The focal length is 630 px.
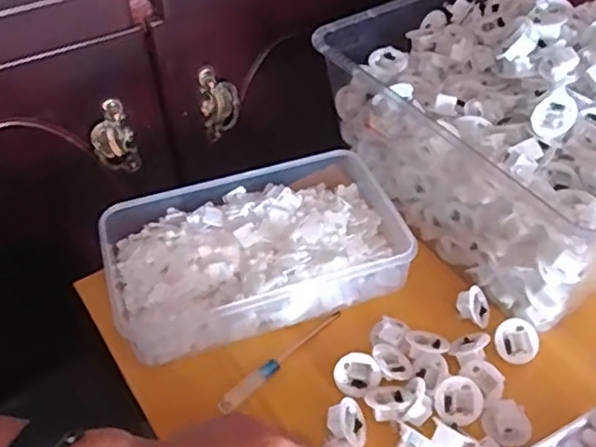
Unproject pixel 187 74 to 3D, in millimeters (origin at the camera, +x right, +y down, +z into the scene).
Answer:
(-109, -148, 632)

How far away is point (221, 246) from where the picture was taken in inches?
20.68

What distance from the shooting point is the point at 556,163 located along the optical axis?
47.0 cm

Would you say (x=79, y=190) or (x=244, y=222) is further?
(x=79, y=190)

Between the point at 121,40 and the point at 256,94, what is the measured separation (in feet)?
0.52

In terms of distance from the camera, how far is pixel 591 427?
1.314 ft

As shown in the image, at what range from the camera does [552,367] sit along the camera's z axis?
506 mm

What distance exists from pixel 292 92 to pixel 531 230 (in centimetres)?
33.8

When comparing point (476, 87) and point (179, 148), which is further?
point (179, 148)

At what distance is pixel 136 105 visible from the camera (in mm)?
629

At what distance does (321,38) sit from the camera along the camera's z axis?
530 millimetres

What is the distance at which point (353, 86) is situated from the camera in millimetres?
568

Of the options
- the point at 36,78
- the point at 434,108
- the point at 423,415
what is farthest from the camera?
the point at 36,78

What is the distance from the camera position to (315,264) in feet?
1.68

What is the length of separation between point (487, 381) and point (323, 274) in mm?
150

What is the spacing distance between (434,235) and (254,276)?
161mm

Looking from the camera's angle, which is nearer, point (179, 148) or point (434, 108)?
point (434, 108)

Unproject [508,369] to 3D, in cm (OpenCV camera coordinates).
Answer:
(17.3, 12.0, 51.6)

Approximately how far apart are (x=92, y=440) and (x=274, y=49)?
438 mm

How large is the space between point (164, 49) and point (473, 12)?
292 mm

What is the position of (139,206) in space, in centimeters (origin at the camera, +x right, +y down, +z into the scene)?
(-13.5, -1.5, 54.4)

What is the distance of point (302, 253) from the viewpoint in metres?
0.51

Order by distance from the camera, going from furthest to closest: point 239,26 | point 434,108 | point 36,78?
point 239,26, point 36,78, point 434,108
